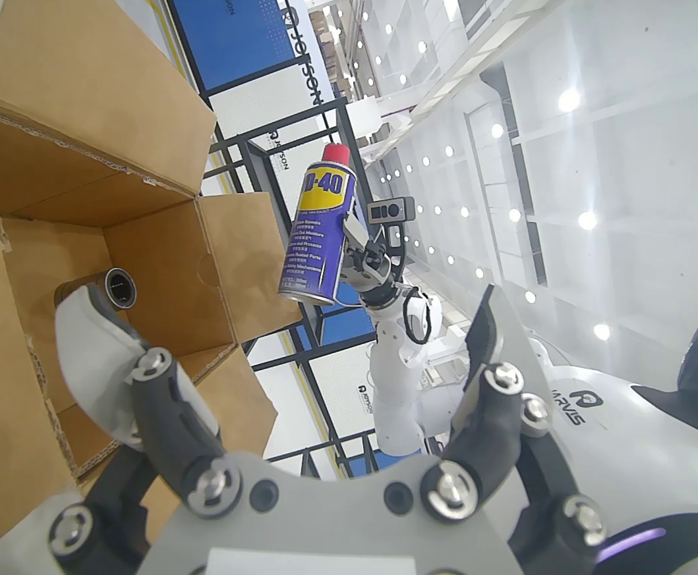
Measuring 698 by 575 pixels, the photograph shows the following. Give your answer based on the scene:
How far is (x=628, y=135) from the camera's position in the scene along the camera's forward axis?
346.9 cm

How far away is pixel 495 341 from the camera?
99 mm

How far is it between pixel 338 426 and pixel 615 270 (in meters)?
4.044

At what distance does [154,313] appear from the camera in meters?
0.454

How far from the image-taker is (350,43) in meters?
6.147

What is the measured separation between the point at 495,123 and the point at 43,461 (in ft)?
19.507

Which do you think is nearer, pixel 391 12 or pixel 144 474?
pixel 144 474

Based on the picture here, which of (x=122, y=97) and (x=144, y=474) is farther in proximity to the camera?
(x=122, y=97)

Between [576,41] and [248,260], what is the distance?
5.116m

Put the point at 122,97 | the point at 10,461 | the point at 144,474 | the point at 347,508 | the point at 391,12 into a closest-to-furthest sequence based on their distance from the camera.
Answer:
1. the point at 347,508
2. the point at 144,474
3. the point at 10,461
4. the point at 122,97
5. the point at 391,12

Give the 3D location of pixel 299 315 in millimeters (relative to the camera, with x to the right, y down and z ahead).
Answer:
(-84, 48, 533)

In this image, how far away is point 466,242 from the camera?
6462 mm

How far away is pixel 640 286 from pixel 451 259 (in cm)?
339.7

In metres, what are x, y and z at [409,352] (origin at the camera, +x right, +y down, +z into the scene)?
(0.095, 0.101, 0.504)

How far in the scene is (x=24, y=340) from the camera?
153 millimetres

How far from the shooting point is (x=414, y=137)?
6717 millimetres

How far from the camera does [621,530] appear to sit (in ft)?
0.949

